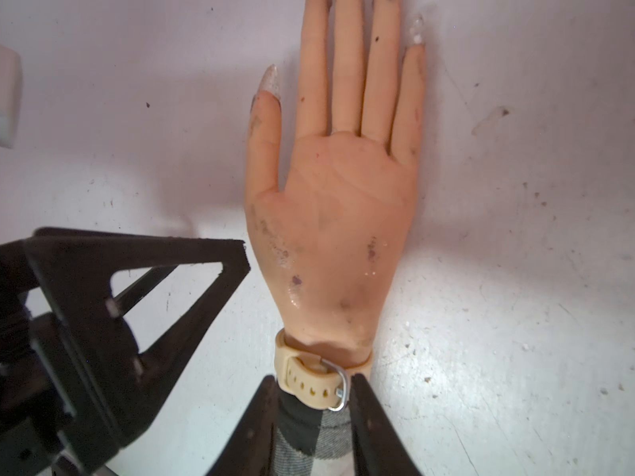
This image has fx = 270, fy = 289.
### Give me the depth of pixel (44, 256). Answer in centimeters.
Close to 8.4 centimeters.

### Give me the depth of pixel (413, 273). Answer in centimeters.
Close to 14.8 centimeters.

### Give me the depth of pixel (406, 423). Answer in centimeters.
Close to 16.0 centimeters.

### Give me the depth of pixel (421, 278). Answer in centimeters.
Close to 14.7 centimeters.

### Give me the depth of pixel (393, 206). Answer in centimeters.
Close to 12.5 centimeters.

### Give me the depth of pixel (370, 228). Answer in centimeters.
Close to 12.4 centimeters.

